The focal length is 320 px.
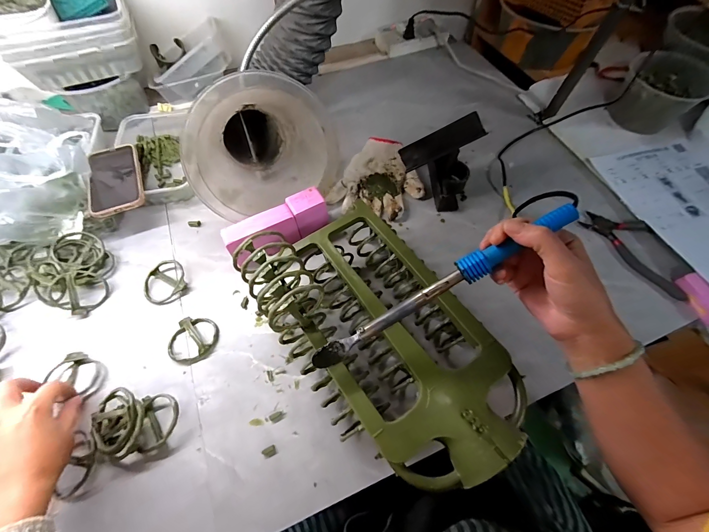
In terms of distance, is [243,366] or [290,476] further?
[243,366]

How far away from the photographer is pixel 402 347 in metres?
0.360

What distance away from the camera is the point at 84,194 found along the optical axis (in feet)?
1.710

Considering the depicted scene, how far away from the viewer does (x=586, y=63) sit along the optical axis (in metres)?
0.611

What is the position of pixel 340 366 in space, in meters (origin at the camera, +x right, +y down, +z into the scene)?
(-0.016, 0.111, 0.347)

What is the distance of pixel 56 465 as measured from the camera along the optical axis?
12.51 inches

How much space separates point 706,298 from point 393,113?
64.8 cm

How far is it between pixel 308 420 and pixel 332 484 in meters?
0.074

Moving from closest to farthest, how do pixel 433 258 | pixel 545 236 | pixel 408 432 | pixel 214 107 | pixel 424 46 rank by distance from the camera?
pixel 545 236 → pixel 408 432 → pixel 214 107 → pixel 433 258 → pixel 424 46

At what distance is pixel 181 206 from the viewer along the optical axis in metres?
0.577

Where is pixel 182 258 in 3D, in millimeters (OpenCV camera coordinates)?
(-285, -12, 524)

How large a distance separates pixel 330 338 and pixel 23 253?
522 mm

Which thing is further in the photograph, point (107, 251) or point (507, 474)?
point (107, 251)

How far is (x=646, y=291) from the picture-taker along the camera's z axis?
0.487 metres

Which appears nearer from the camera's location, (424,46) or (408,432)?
(408,432)

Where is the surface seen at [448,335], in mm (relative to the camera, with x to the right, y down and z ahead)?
(132, 98, 443)

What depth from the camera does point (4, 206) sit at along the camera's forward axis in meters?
0.457

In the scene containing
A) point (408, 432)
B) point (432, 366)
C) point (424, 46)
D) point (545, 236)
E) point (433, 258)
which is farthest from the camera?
point (424, 46)

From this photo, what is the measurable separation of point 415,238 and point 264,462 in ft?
1.270

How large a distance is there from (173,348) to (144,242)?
0.692ft

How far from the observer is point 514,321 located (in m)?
0.451

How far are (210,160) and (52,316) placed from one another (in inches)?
12.96

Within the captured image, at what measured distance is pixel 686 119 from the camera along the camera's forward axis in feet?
2.201
